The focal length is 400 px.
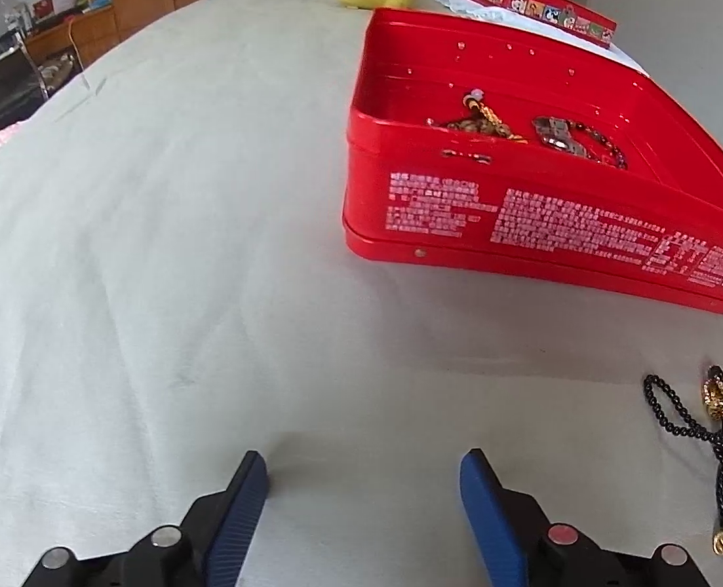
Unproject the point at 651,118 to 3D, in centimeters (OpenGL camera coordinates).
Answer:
(25.2, 16.7, -26.4)

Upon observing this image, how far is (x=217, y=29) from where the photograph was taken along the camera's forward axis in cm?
44.4

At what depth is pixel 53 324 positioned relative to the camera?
0.493ft

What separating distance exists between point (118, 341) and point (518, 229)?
0.172 m

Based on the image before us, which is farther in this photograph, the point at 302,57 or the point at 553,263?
the point at 302,57

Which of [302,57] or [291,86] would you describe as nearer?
[291,86]

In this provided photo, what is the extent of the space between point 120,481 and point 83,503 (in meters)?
0.019

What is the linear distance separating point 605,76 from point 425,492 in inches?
14.66

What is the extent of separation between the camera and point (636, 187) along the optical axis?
0.129 meters

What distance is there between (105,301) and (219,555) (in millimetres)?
138

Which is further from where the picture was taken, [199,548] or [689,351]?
[689,351]

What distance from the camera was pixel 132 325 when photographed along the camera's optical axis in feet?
0.498

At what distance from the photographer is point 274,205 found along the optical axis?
0.652ft

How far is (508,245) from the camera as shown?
0.163m

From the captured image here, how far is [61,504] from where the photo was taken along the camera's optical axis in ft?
0.333

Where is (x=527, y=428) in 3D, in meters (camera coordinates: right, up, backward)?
(0.061, -0.048, -0.132)

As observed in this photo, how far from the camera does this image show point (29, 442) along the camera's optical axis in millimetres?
114
